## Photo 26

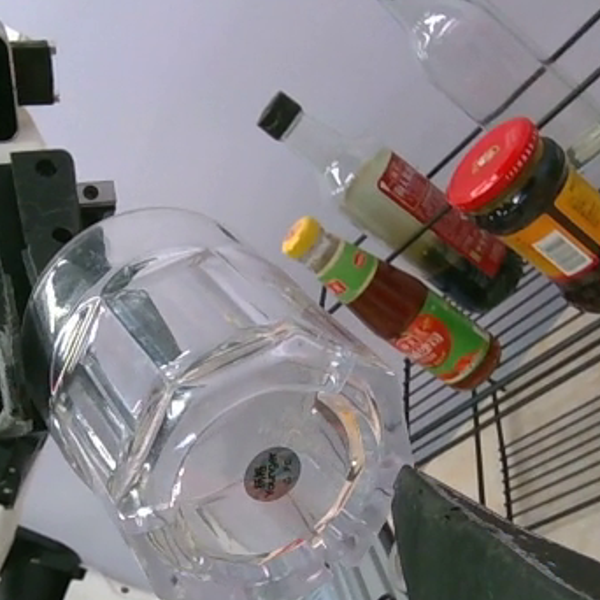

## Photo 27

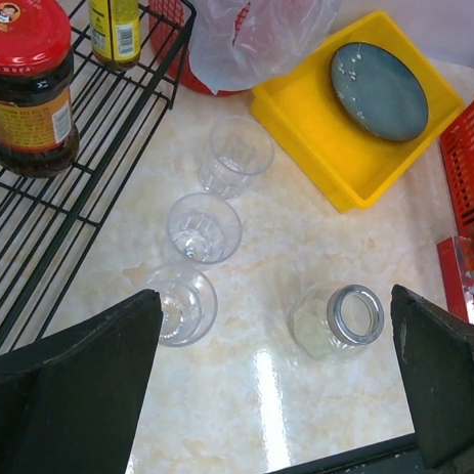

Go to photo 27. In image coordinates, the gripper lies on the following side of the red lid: right.
